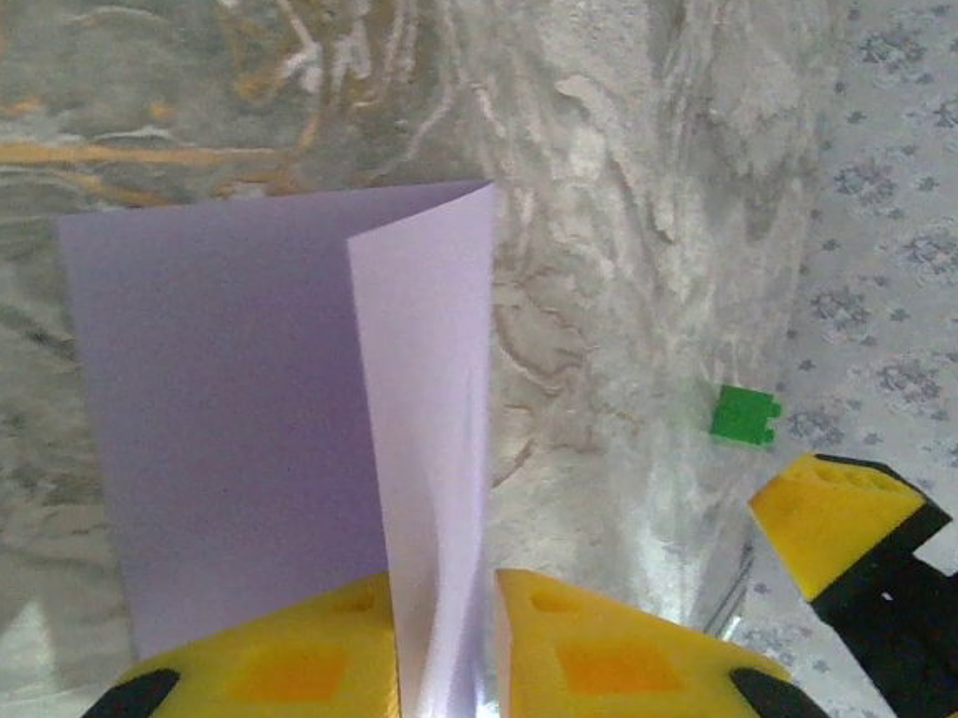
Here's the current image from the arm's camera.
Does the paper at (285,351) appear on the left or right relative to the tool tip?
left

For the hand to aim right at the marble at (639,102), up or down according to its camera?
up

Quick one: fingertip distance to the tiny green block?
about 341 millimeters

Quick one: lateral offset from the jaws to the marble at (639,102)?
right by 62 millimeters

Along the approach axis only, how far from the fingertips to the paper at (285,351)?
about 26 millimeters

